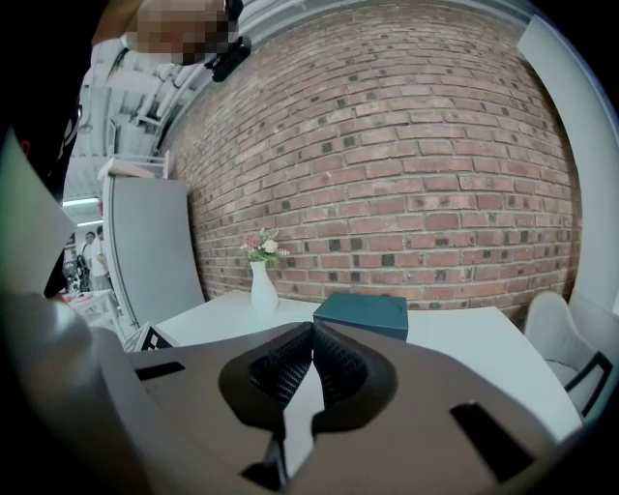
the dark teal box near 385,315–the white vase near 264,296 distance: 42.9 cm
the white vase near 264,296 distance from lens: 54.1 cm
